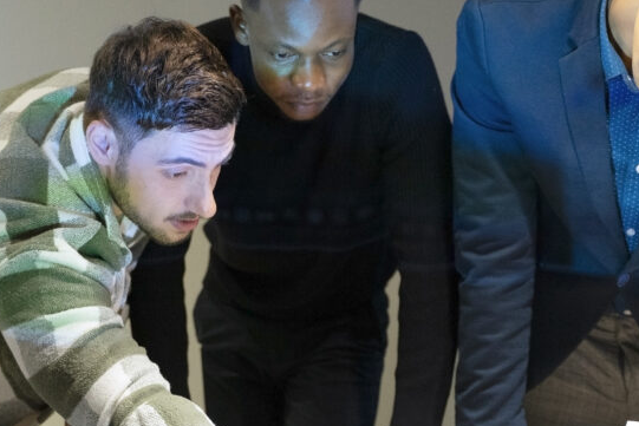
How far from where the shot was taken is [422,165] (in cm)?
167

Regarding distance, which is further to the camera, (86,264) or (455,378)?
(455,378)

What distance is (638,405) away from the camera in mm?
1739

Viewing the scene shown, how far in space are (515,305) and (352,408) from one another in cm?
28

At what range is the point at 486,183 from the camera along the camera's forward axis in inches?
64.3

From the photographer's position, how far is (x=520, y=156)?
5.34 feet

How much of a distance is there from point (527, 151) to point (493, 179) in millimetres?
56

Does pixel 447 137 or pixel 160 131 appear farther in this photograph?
pixel 447 137

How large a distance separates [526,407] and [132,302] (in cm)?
57

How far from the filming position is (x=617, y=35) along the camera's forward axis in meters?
1.57

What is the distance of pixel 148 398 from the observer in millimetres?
1318

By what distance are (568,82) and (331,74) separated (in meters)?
0.30

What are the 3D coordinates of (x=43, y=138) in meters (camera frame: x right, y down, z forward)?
(-0.33, -0.09, 1.46)

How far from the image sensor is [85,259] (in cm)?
142

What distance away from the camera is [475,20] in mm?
1624

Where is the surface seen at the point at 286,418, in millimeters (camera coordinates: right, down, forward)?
(-47, 295, 1763)

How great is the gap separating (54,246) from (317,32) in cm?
43

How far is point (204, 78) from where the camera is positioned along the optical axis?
4.69ft

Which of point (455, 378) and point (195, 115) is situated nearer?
point (195, 115)

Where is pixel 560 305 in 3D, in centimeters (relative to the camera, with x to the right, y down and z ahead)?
(32, 13, 170)

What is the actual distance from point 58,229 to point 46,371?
17 centimetres
